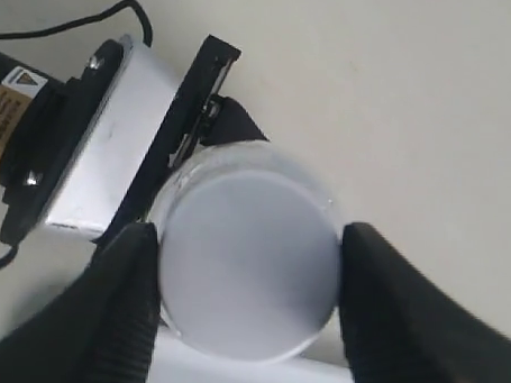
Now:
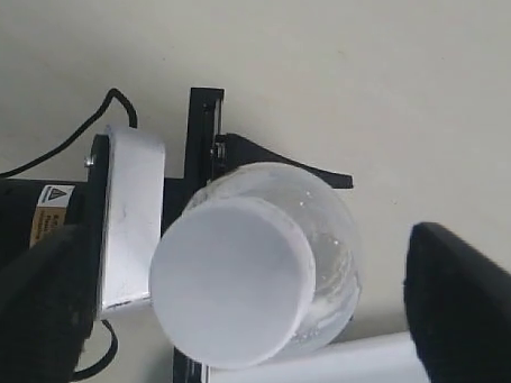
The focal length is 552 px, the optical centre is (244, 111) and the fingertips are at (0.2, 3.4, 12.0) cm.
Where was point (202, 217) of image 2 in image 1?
[244, 189]
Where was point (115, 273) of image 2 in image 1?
[75, 193]
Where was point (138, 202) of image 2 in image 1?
[130, 128]
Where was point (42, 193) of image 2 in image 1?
[11, 73]
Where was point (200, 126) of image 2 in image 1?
[202, 77]
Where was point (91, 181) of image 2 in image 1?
[82, 85]
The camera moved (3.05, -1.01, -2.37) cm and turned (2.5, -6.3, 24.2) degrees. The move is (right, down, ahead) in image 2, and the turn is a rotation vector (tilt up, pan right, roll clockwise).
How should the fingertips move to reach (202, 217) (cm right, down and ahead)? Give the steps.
In image 1: (244, 189)
Lens distortion: small
Corrected for the turn = (244, 189) rotated by (-2.5, 6.3, -24.2) degrees = (341, 194)
Disparity in x = 341 − 202 = 139 px
Pixels from centre = 341 − 244 = 97 px
Depth = (focal length × move right − pixels from centre × move ahead) / disparity = (552 × 3.05 − 97 × (-2.37)) / 139 = (1683.6 − (-229.89)) / 139 = 1913.49 / 139 = 13.8 cm
Right of the camera = (x − centre x) × depth / focal length = (202 − 244) × 13.8 / 552 = -1.1 cm
Down from the camera = (y − centre y) × depth / focal length = (217 − 111) × 13.8 / 552 = 2.7 cm
From the fingertips = (right, down, depth) − fingertips = (-1.1, 2.7, 13.8) − (0.2, 3.4, 12.0) = (-1.3, -0.7, 1.8) cm
Would the fingertips close on that exact spot? no
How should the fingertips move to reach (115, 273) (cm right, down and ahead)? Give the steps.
In image 1: (75, 193)
Lens distortion: small
Corrected for the turn = (75, 193) rotated by (-2.5, 6.3, -24.2) degrees = (189, 264)
Disparity in x = 189 − 115 = 74 px
Pixels from centre = 189 − 244 = -55 px
Depth = (focal length × move right − pixels from centre × move ahead) / disparity = (552 × 3.05 − (-55) × (-2.37)) / 74 = (1683.6 − 130.35) / 74 = 1553.25 / 74 = 21.0 cm
Right of the camera = (x − centre x) × depth / focal length = (115 − 244) × 21.0 / 552 = -4.9 cm
Down from the camera = (y − centre y) × depth / focal length = (273 − 111) × 21.0 / 552 = 6.2 cm
From the fingertips = (right, down, depth) − fingertips = (-4.9, 6.2, 21.0) − (0.2, 3.4, 12.0) = (-5.1, 2.8, 9.0) cm
Would the fingertips close on that exact spot? no
